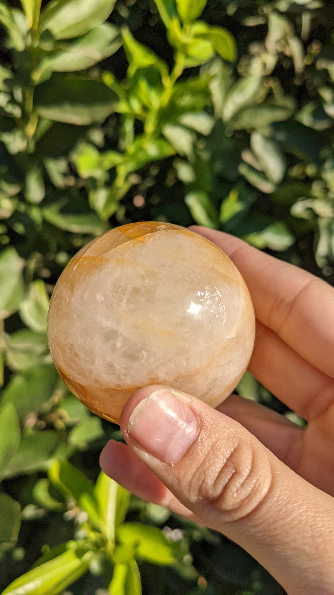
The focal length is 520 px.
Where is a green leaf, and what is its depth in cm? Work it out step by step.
Location: (80, 52)
Endpoints: (32, 76), (118, 33)
Span in pixels = √((118 − 32)² + (76 − 33)²) = 96 px
True span ≈ 5.5 cm
Depth = focal length × true span / span in pixels = 520 × 5.5 / 96 = 29.8 cm
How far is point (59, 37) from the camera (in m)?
0.293
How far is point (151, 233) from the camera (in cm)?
27.7
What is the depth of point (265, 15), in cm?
38.6
